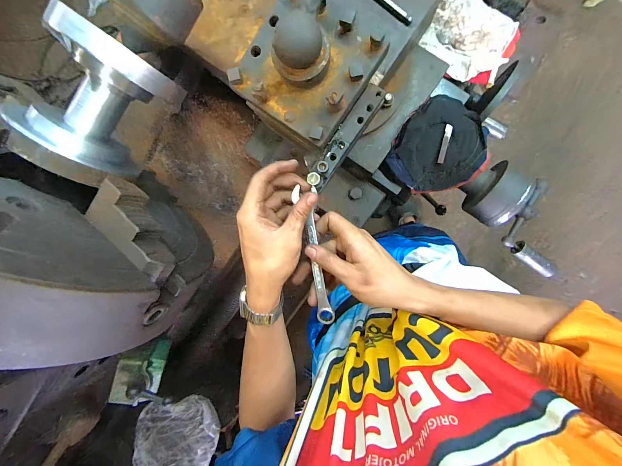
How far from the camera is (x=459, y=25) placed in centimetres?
51.1

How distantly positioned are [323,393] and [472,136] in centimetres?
46.3

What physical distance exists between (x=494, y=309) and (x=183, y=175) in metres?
0.731

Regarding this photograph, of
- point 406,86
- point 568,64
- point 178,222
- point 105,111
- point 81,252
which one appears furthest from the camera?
point 568,64

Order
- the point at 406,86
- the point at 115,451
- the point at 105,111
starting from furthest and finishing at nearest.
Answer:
the point at 115,451, the point at 406,86, the point at 105,111

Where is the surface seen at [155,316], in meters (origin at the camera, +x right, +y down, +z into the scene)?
(-0.204, 0.110, 0.387)

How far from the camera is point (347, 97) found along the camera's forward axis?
1.106 feet

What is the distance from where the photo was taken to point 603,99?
119.2cm

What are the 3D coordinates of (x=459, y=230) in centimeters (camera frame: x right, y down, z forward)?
(70.3, -1.4, 140.0)

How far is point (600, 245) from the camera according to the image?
1.278 meters

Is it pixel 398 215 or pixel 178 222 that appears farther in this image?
pixel 398 215

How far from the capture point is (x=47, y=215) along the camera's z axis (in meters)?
0.334

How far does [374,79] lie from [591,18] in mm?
1488

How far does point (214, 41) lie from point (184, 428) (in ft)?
2.838

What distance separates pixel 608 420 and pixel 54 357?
48.2 centimetres

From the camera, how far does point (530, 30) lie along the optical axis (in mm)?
1276

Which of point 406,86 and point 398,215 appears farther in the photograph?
point 398,215

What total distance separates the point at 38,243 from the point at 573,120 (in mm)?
1730

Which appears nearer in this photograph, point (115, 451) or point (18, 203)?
point (18, 203)

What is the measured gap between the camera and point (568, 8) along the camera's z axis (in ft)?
4.015

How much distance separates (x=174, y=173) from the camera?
76.7 centimetres

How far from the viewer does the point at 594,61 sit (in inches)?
47.18

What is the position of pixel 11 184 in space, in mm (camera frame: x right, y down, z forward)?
(-356, -58, 351)
